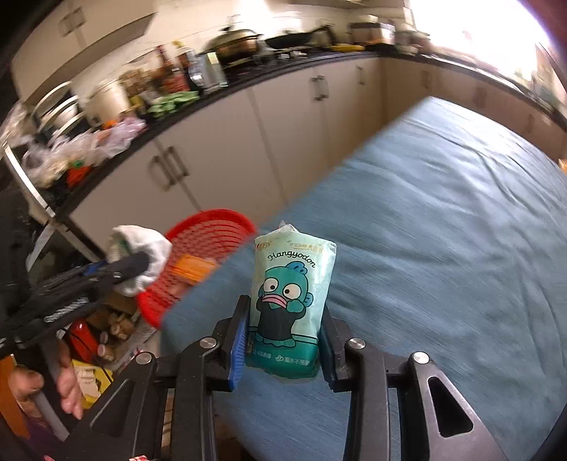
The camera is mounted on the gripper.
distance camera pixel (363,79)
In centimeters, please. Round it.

It's roughly 100 cm from the lens.

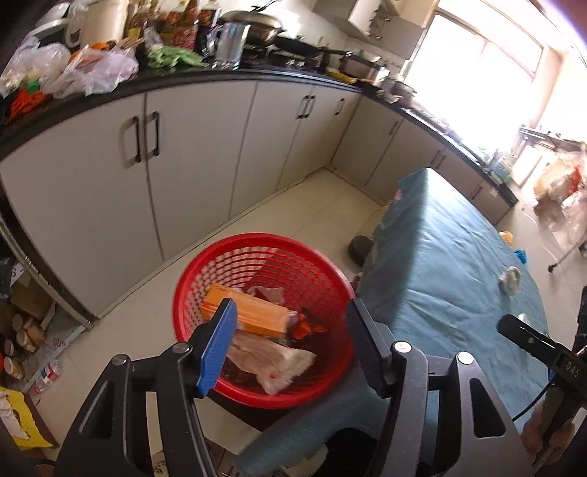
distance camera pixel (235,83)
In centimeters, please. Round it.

It's roughly 54 cm from the lens.

